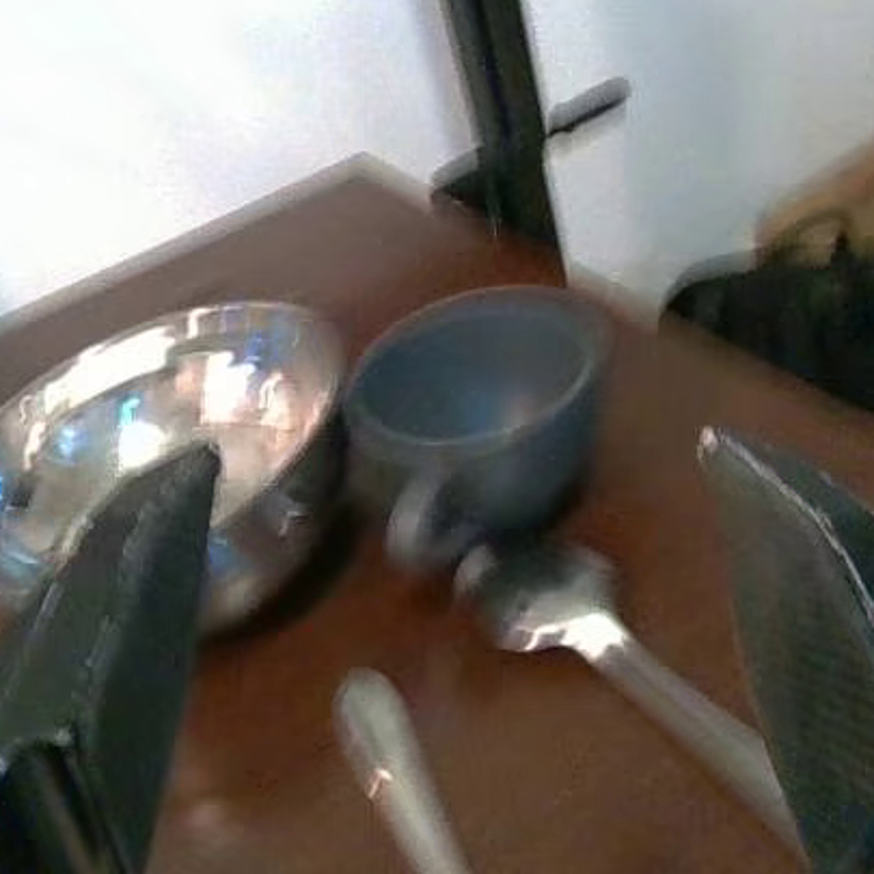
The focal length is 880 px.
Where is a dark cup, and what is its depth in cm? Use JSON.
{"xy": [471, 408], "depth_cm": 33.9}
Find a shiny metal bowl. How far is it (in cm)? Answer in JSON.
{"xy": [240, 376], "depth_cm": 36.9}
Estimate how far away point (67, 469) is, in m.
0.361
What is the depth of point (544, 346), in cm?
33.0
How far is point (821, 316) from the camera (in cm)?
94.5
